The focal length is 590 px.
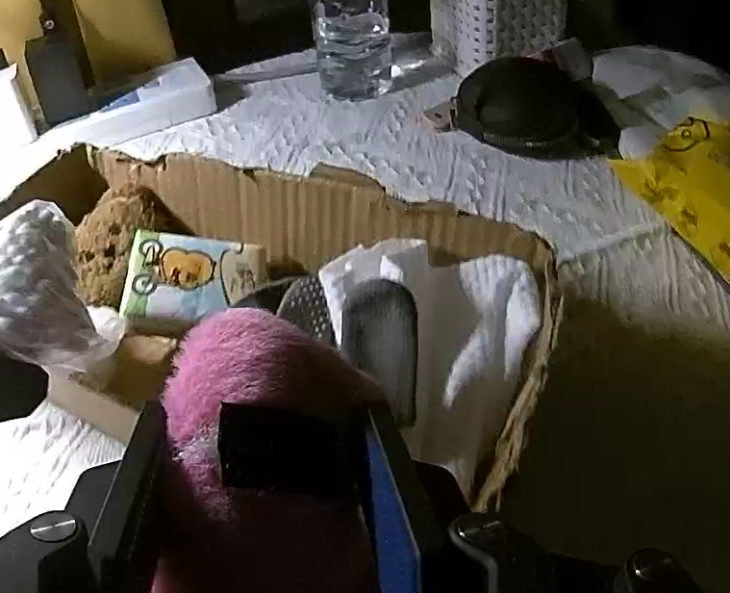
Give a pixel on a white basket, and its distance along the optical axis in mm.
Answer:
[498, 1], 416 mm

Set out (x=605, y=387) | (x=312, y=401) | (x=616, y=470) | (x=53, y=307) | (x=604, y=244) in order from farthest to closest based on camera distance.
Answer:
(x=604, y=244), (x=605, y=387), (x=616, y=470), (x=53, y=307), (x=312, y=401)

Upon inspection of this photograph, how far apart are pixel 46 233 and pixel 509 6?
1.322 feet

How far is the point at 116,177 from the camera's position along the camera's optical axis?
305 millimetres

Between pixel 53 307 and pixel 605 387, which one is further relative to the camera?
pixel 605 387

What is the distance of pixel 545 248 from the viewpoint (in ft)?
0.756

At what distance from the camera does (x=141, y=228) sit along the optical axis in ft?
0.934

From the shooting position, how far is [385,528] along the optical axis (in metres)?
0.092

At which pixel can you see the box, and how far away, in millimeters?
[330,208], 265 millimeters

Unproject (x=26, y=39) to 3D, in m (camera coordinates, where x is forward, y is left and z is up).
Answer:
(0.384, 0.265, 0.206)

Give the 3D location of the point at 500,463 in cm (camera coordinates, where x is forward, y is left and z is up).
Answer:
(16.6, -4.1, -4.9)

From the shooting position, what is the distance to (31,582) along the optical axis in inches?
2.35

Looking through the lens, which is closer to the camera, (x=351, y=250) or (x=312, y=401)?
(x=312, y=401)

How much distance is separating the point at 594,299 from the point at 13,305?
0.270 metres

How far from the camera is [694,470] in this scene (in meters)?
0.227

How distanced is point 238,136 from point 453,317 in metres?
0.266

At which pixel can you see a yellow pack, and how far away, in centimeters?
(724, 208), 27.4 centimeters

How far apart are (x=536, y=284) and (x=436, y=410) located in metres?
0.065

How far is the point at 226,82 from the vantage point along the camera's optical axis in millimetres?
491

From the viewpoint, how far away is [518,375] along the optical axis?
20.9 cm
